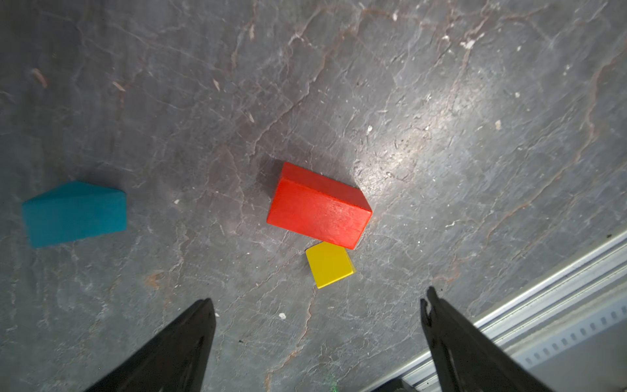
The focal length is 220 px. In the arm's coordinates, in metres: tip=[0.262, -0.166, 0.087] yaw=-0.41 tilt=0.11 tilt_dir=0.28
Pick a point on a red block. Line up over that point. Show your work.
Red block: pixel (318, 206)
Where the gripper would land: (307, 220)
Error right in the picture: about 0.006 m
Error up in the picture: about 0.023 m
Picture right, in the arm's axes = (cos(yaw), sin(yaw)) = (cos(-0.41), sin(-0.41)) = (0.917, -0.399)
Picture up, in the arm's axes = (-sin(yaw), cos(yaw)) = (0.399, 0.917)
Move = error right * picture right + error up * picture up = 0.006 * (0.917, -0.399) + 0.023 * (0.399, 0.917) = (0.015, 0.019) m
Target = tip + move = (0.262, -0.166) + (0.015, 0.019) = (0.277, -0.147) m
Distance to move = sqrt(0.015^2 + 0.019^2) = 0.024 m
Lined up already (within 0.02 m)? 0.024 >= 0.02, so no
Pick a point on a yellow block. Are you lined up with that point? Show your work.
Yellow block: pixel (330, 264)
Where the gripper would land: (307, 220)
Error right in the picture: about 0.016 m
Error up in the picture: about -0.032 m
Picture right, in the arm's axes = (cos(yaw), sin(yaw)) = (cos(-0.41), sin(-0.41)) = (0.917, -0.399)
Picture up, in the arm's axes = (-sin(yaw), cos(yaw)) = (0.399, 0.917)
Move = error right * picture right + error up * picture up = 0.016 * (0.917, -0.399) + (-0.032) * (0.399, 0.917) = (0.002, -0.036) m
Target = tip + move = (0.262, -0.166) + (0.002, -0.036) = (0.264, -0.202) m
Distance to move = sqrt(0.002^2 + (-0.036)^2) = 0.036 m
Lined up (within 0.02 m)? 0.036 >= 0.02, so no
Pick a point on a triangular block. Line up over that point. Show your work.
Triangular block: pixel (74, 211)
Where the gripper would land: (307, 220)
Error right in the picture: about -0.140 m
Error up in the picture: about 0.022 m
Picture right, in the arm's axes = (cos(yaw), sin(yaw)) = (cos(-0.41), sin(-0.41)) = (0.917, -0.399)
Picture up, in the arm's axes = (-sin(yaw), cos(yaw)) = (0.399, 0.917)
Move = error right * picture right + error up * picture up = -0.140 * (0.917, -0.399) + 0.022 * (0.399, 0.917) = (-0.120, 0.076) m
Target = tip + move = (0.262, -0.166) + (-0.120, 0.076) = (0.142, -0.090) m
Distance to move = sqrt((-0.120)^2 + 0.076^2) = 0.142 m
Lined up already (within 0.02 m)? 0.142 >= 0.02, so no
